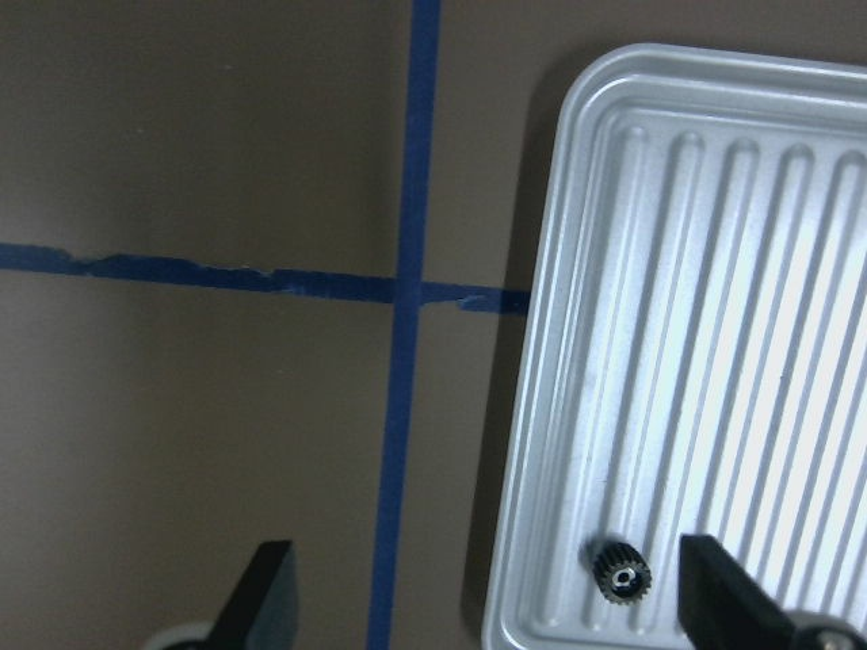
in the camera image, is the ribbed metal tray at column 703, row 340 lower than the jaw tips no
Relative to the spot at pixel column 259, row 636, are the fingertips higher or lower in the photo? higher
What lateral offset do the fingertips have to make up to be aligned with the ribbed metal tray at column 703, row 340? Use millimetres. 92 to the right
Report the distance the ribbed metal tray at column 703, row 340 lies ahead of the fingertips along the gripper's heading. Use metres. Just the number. 0.090
